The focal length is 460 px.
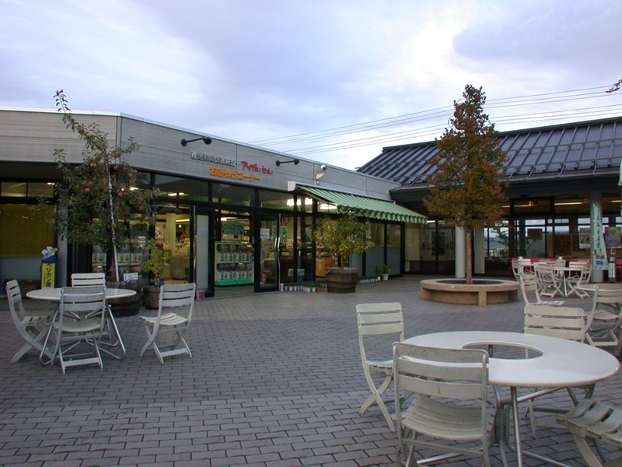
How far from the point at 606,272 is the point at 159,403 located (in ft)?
57.6

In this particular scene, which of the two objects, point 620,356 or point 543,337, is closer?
point 543,337

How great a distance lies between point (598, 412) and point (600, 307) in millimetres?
8893

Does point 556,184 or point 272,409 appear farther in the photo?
point 556,184

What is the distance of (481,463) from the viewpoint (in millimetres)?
3062

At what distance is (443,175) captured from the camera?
37.0 feet

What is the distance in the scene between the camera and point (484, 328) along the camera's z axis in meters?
7.73

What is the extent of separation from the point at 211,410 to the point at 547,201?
17312mm

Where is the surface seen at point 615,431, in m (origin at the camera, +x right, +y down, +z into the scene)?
(1.75, 1.14, 2.64)

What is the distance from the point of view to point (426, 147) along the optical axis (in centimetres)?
2250

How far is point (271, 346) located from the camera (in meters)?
6.42

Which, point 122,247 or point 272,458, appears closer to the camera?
point 272,458

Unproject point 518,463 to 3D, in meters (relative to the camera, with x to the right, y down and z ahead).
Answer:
(1.23, 1.36, 2.72)

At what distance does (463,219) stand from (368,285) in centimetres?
536

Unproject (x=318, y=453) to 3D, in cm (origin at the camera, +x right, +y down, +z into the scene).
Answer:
(5, 152, 317)

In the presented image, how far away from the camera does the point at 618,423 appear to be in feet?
8.88

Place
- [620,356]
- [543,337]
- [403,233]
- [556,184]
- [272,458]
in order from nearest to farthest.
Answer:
[272,458], [543,337], [620,356], [556,184], [403,233]

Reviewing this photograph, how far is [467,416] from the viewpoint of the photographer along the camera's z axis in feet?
9.11

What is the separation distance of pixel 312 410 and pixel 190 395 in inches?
47.7

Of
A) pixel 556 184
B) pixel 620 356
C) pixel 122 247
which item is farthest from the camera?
pixel 556 184

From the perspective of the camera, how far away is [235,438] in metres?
3.40

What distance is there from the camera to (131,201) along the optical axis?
344 inches

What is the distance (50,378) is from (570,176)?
1579 cm
